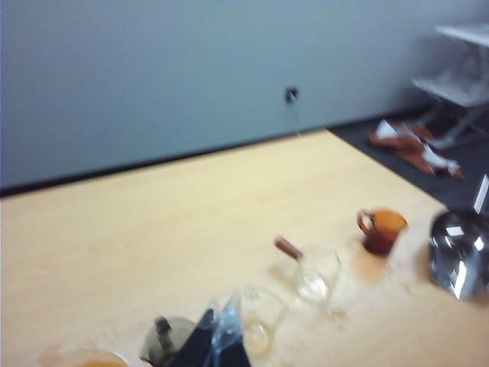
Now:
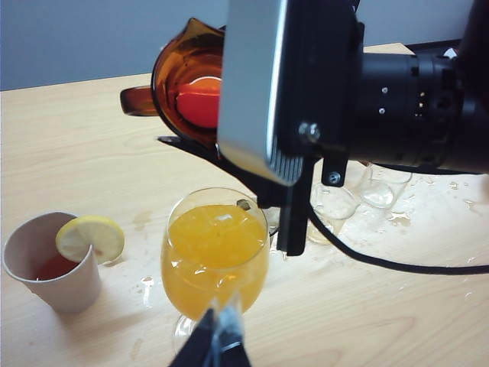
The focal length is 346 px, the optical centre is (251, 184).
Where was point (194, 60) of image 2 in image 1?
moved
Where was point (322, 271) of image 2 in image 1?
out of view
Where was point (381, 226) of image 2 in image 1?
[319, 324]
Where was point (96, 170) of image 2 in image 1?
[3, 301]
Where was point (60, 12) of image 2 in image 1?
[1, 121]
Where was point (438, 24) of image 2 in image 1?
[368, 102]
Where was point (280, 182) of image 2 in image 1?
moved
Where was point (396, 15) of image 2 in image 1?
[328, 98]
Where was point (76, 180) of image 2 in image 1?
out of view
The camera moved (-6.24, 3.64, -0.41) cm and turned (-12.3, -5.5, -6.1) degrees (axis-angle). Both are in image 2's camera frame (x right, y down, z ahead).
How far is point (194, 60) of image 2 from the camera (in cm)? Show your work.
Match in image 1: it moved, so can't triangulate
Depth ≈ 19.0 cm
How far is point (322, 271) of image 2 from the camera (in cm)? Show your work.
Match in image 1: out of view, so can't triangulate
Depth ≈ 43.2 cm
